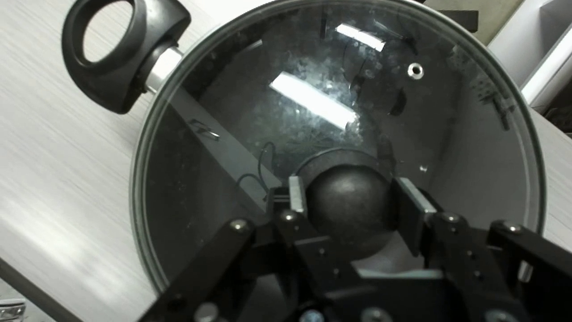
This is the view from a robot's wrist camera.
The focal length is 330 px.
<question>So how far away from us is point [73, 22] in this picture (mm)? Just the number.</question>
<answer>210</answer>
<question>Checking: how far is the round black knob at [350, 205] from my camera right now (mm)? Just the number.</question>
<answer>160</answer>
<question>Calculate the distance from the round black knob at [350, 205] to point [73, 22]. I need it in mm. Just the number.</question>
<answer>207</answer>
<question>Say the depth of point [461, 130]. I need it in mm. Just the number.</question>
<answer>209</answer>
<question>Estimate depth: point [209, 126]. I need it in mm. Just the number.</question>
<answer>211</answer>
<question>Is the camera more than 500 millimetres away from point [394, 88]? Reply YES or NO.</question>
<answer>NO</answer>
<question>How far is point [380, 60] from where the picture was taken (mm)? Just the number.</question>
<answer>206</answer>
